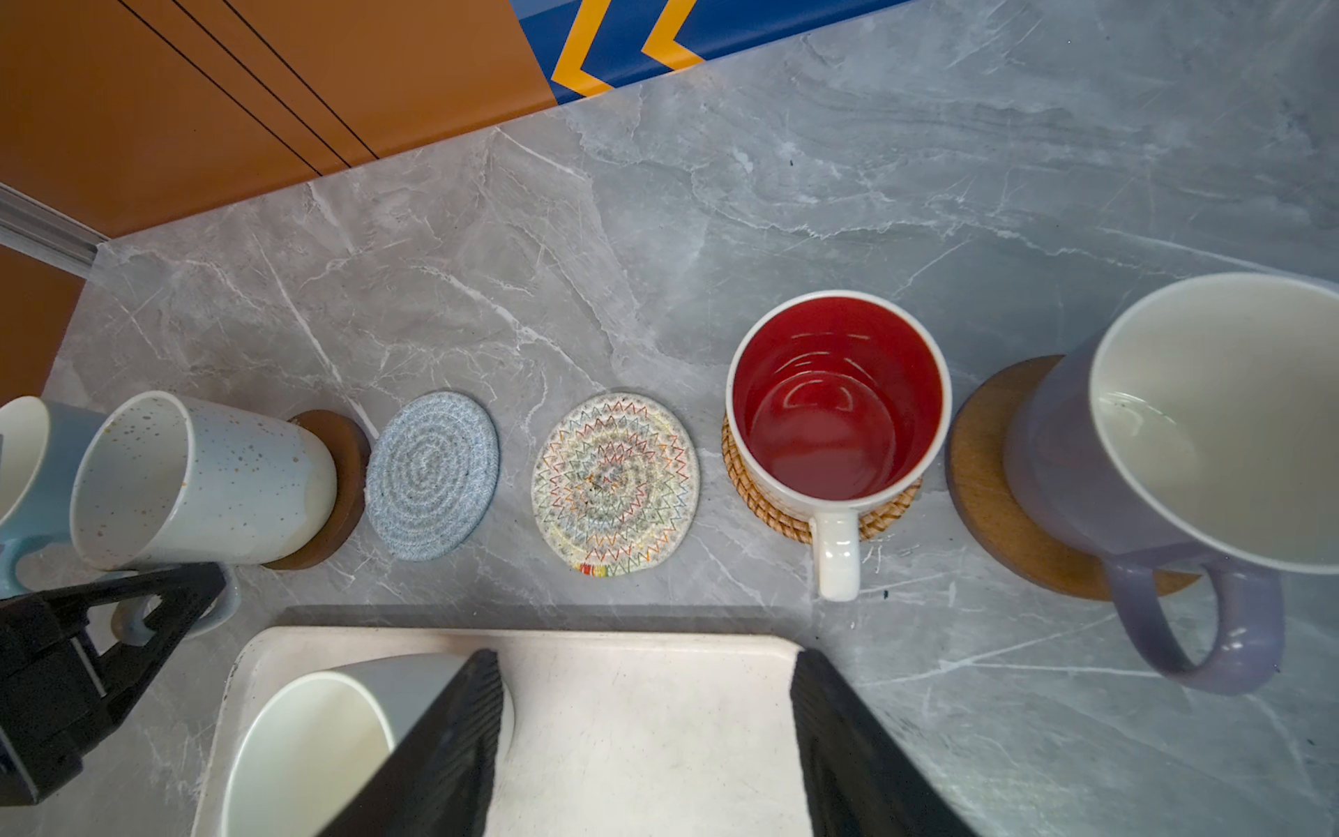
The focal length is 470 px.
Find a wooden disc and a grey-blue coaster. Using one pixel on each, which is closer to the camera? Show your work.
Wooden disc: pixel (1057, 568), depth: about 21.2 cm
Grey-blue coaster: pixel (429, 489), depth: about 31.8 cm
Depths: 21.2 < 31.8
Closer to the camera: wooden disc
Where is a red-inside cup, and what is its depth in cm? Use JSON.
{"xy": [839, 385], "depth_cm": 25.7}
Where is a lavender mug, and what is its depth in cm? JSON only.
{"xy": [1174, 440], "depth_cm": 20.6}
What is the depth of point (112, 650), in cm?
23.5
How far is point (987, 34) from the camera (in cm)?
31.6
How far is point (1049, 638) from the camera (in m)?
0.215
